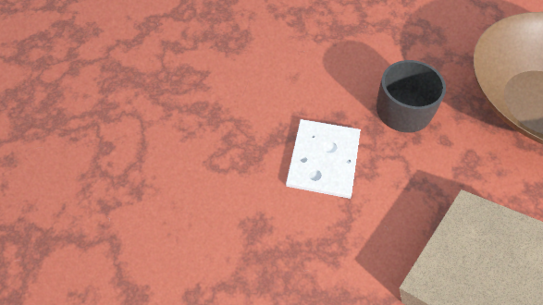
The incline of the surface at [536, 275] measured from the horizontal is 19 degrees.
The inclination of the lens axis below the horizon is 59 degrees.
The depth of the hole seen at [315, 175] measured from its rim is 5 mm.
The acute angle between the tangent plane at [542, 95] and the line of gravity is 90 degrees.
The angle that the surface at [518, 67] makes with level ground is 33 degrees.
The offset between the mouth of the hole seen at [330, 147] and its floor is 4 mm.
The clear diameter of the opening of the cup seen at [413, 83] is 69 mm.
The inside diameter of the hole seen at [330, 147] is 17 mm.
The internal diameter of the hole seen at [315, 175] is 16 mm.
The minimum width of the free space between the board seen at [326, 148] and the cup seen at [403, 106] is 35 mm.
